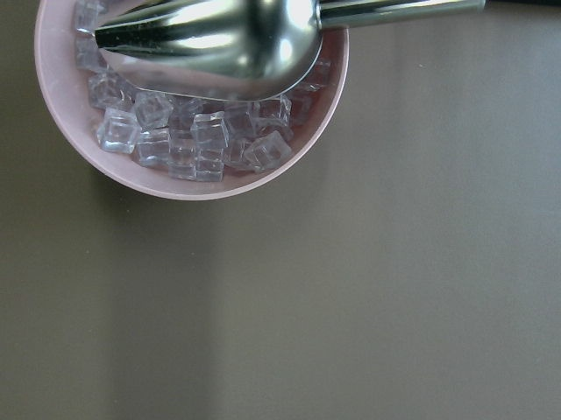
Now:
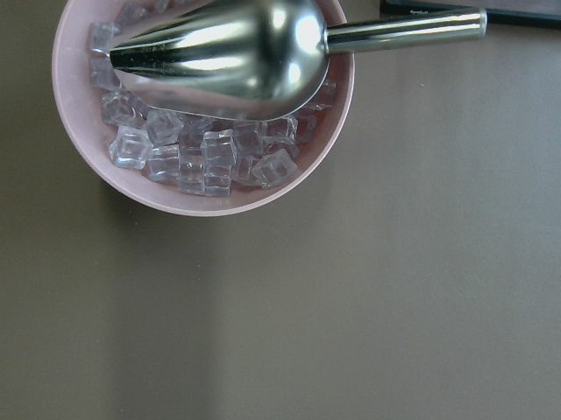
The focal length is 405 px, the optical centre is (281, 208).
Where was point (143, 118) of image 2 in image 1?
[131, 101]
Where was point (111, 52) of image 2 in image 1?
[97, 32]
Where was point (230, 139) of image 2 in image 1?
[221, 121]
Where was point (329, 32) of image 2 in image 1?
[321, 6]
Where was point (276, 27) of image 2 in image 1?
[266, 1]
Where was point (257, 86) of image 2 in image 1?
[247, 64]
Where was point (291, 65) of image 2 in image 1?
[282, 41]
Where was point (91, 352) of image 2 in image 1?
[85, 341]
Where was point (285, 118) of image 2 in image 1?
[278, 98]
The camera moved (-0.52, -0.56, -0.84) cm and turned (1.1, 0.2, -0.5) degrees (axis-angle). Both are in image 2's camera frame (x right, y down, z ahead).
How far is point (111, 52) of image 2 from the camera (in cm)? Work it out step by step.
Same point in image 1: (97, 32)
Lens distortion: small
With the camera's turn undone = (97, 32) rotated by (-1.1, -0.2, 0.5) degrees = (98, 39)
Disparity in x = 98 − 111 = -13 px
Pixels from centre = 98 − 281 = -183 px
Depth = (focal length × move right − pixels from centre × move ahead) ÷ disparity = (405 × (-0.52) − (-183) × (-0.84)) ÷ (-13) = (-210.6 − 153.72) ÷ (-13) = -364.32 ÷ (-13) = 28.0 cm
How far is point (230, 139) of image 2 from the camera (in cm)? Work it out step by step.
Same point in image 1: (221, 121)
Lens distortion: small
With the camera's turn undone = (221, 121) rotated by (-1.1, -0.2, 0.5) degrees = (221, 129)
Disparity in y = 129 − 139 = -10 px
Pixels from centre = 129 − 208 = -79 px
Depth = (focal length × move down − pixels from centre × move ahead) ÷ disparity = (405 × (-0.56) − (-79) × (-0.84)) ÷ (-10) = (-226.8 − 66.36) ÷ (-10) = -293.16 ÷ (-10) = 29.3 cm
